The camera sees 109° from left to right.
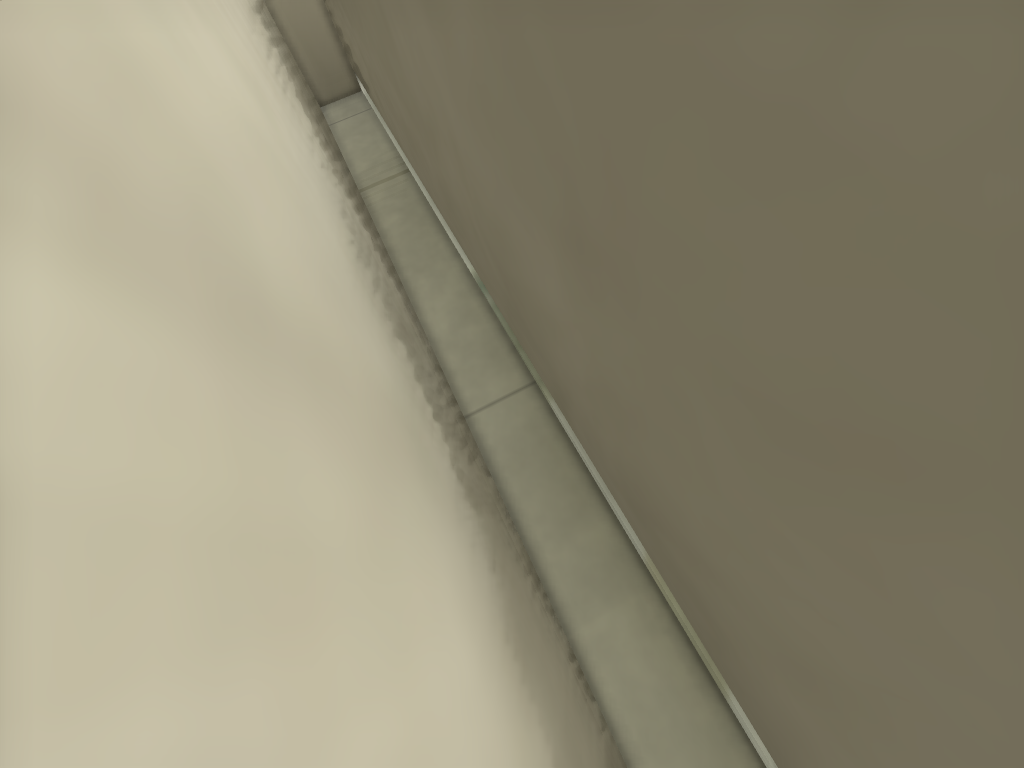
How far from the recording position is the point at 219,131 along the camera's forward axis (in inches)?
8.71

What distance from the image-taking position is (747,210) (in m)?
0.195

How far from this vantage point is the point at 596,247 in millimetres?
367

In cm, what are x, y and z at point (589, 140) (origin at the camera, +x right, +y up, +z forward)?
(6.3, 19.7, 29.5)

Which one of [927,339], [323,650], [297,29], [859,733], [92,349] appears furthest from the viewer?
[297,29]

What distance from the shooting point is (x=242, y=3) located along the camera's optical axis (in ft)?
2.308

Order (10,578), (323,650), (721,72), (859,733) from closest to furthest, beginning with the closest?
(10,578)
(323,650)
(721,72)
(859,733)

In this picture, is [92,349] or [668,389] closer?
[92,349]

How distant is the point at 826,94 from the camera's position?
0.141 metres

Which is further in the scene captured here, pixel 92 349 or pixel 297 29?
pixel 297 29

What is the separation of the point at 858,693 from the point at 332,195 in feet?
2.870

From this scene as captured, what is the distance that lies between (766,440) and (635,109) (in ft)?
0.800

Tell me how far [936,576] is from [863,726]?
25.5cm

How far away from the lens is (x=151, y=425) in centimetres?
8.2

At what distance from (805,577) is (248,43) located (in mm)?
918

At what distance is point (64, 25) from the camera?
12.3cm

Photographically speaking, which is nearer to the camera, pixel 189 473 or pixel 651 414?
pixel 189 473

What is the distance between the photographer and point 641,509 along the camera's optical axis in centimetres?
67.0

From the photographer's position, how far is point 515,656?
0.974 feet

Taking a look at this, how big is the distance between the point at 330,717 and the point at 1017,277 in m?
0.240

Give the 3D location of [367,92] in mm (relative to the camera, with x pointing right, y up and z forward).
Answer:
(-691, 1394, 1746)

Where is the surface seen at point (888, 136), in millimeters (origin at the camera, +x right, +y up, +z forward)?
(134, 88, 130)

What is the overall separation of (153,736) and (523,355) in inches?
41.39
